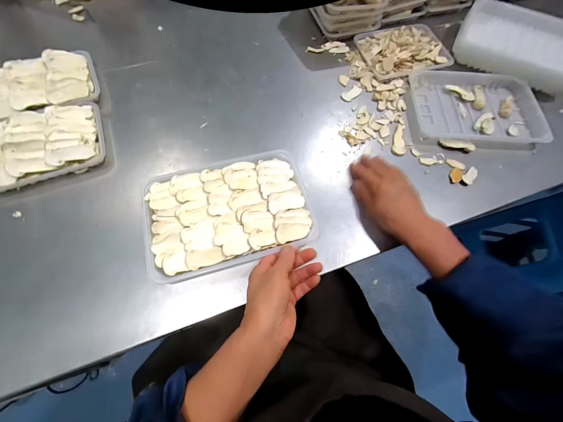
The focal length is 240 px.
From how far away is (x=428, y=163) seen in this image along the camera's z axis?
1.362ft

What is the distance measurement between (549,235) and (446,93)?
62.7 centimetres

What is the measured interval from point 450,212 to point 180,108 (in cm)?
50.4

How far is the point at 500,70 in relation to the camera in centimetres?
48.0

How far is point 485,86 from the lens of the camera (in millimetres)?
480

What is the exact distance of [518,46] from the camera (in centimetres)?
47.8

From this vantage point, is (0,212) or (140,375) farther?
(140,375)

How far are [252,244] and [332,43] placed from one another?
18.92 inches

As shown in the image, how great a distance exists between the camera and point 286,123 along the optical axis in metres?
0.445

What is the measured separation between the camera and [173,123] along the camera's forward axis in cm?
43.2

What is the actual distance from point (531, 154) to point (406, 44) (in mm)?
316

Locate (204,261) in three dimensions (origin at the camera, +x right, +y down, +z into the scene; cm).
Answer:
(-10.2, 6.7, 31.5)

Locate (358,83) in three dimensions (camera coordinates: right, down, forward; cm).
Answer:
(15.7, -25.8, 48.3)

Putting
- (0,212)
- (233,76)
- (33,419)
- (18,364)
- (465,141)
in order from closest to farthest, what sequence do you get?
(18,364), (0,212), (465,141), (233,76), (33,419)

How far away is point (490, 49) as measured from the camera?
0.483 meters

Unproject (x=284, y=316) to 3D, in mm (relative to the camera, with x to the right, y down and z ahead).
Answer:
(3, 115, 259)

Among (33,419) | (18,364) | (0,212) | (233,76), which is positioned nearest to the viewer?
(18,364)

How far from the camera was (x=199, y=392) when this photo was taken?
23.5 centimetres

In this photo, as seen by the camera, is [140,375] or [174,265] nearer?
[174,265]

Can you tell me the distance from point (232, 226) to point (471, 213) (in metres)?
0.373

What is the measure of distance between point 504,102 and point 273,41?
18.98 inches

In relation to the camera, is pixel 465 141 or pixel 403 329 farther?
pixel 403 329

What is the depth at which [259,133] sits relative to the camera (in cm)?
43.6
